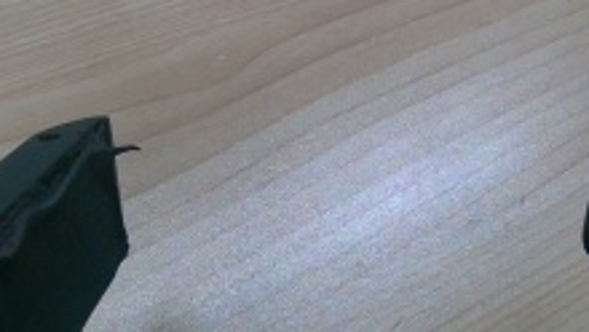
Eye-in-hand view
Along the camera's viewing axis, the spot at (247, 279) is fourteen centimetres out.
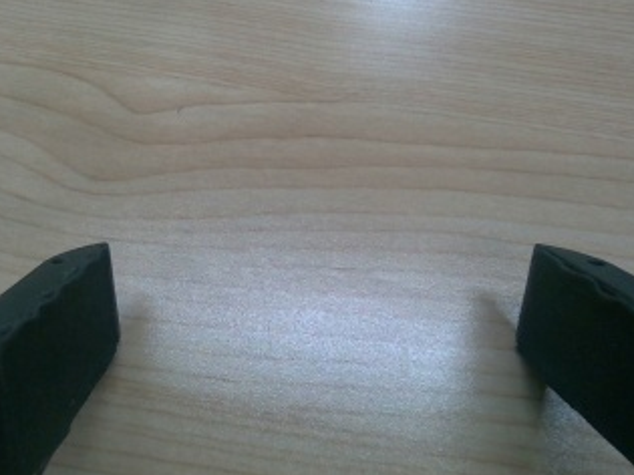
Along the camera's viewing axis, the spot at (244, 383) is nine centimetres out.
